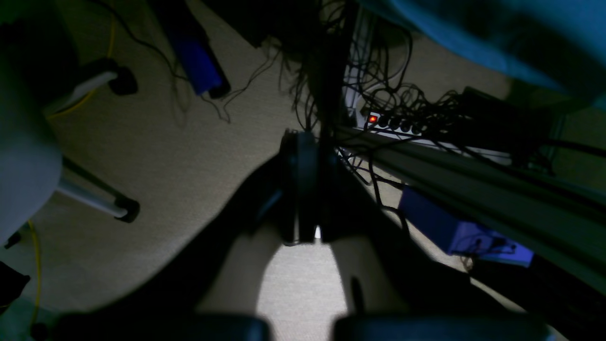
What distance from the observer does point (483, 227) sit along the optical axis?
252mm

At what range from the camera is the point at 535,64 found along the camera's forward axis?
165 mm

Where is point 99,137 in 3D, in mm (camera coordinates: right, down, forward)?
(-660, -112, 807)

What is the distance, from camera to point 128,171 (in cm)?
84.0

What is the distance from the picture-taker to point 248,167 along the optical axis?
0.890 m

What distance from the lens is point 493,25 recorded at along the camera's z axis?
0.147 meters

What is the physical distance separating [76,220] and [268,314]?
0.761m

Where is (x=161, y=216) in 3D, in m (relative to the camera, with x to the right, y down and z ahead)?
(-0.505, 0.149, 0.884)

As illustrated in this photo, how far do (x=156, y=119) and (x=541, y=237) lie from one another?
3.064 ft

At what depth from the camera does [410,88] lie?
0.875 m

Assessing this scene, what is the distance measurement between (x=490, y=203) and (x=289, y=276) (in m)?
0.880

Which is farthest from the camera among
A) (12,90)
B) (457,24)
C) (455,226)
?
(12,90)

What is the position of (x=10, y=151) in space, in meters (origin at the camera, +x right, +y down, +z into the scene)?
(-0.413, -0.030, 0.347)

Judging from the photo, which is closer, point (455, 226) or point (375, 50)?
point (455, 226)

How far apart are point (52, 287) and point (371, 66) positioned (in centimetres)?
134.7

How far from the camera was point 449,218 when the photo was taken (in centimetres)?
26.5

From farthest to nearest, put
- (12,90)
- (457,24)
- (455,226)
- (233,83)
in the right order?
(233,83) → (12,90) → (455,226) → (457,24)

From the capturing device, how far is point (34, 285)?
34.85 inches

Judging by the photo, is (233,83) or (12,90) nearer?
(12,90)

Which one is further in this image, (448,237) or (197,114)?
(197,114)

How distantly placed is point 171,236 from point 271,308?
0.476m

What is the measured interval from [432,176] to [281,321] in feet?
3.172

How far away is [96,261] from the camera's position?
89.1cm
